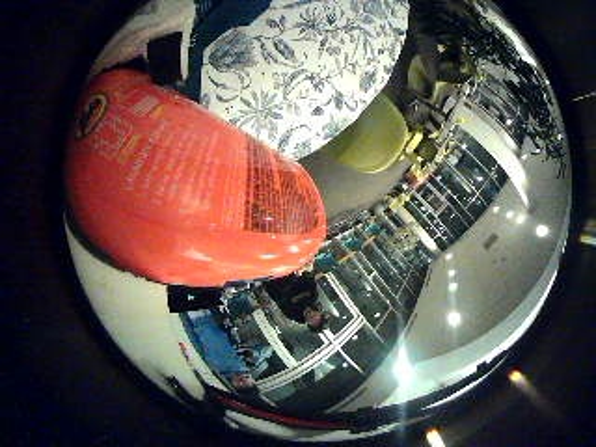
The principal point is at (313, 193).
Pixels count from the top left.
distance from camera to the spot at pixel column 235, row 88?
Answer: Approx. 0.21 metres.
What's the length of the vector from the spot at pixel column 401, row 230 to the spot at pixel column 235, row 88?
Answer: Approx. 5.35 metres.
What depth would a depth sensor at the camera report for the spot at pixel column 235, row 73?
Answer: Approx. 0.18 metres.
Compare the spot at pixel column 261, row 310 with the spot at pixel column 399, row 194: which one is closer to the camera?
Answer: The spot at pixel column 261, row 310.
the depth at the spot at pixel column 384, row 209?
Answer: Approx. 4.55 metres.
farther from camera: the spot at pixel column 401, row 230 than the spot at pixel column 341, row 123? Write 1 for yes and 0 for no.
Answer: 1
